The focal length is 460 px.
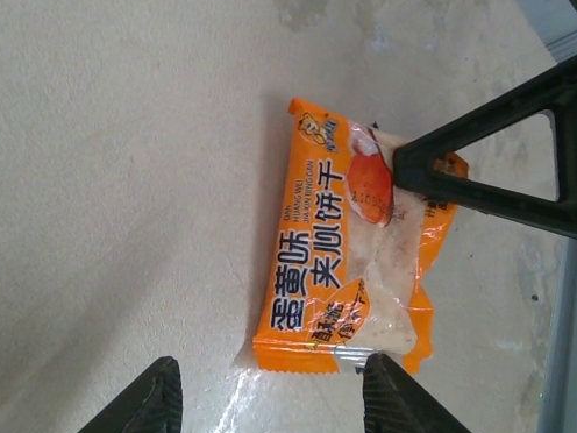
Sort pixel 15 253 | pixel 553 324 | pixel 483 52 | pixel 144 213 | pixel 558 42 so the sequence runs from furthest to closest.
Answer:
1. pixel 558 42
2. pixel 483 52
3. pixel 553 324
4. pixel 144 213
5. pixel 15 253

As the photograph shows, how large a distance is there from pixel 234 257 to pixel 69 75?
0.08 meters

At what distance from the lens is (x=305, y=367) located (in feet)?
0.51

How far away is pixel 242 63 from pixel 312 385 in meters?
0.13

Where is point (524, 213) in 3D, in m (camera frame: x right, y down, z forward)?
(0.078, -0.001, 0.153)

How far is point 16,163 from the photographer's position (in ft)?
0.41

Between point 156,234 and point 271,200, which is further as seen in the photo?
point 271,200

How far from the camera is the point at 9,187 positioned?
0.12 m

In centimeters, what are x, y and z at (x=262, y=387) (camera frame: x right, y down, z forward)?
(-0.9, 5.9, 15.6)

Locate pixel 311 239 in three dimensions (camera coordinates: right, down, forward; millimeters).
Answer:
(8, 8, 163)

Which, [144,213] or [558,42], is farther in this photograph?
[558,42]

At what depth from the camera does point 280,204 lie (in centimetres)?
17.7

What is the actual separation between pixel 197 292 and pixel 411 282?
0.08 meters

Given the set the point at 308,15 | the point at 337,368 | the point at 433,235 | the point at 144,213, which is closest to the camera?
the point at 144,213

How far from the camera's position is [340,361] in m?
0.17

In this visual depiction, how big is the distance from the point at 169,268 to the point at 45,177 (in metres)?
0.05

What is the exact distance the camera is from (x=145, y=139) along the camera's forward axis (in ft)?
0.49

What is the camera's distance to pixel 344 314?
0.16 m

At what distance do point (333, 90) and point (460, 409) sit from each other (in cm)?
16.1

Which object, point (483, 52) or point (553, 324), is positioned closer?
point (553, 324)

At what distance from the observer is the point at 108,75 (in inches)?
5.77

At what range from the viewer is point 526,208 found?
152 mm

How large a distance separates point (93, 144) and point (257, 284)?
0.07 m
